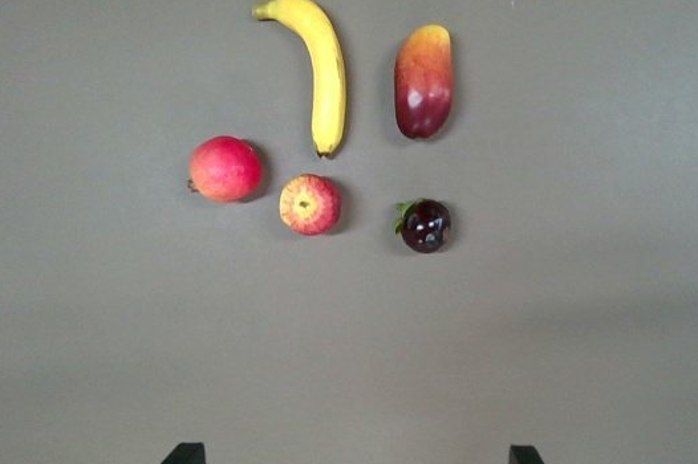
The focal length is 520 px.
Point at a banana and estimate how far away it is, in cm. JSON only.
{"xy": [300, 13], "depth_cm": 56.7}
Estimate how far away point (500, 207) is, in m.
0.612
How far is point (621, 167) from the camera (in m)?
0.591
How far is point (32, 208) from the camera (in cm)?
66.9
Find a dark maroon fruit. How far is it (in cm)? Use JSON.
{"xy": [421, 224], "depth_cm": 57.2}
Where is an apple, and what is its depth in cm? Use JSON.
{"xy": [309, 202], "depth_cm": 57.1}
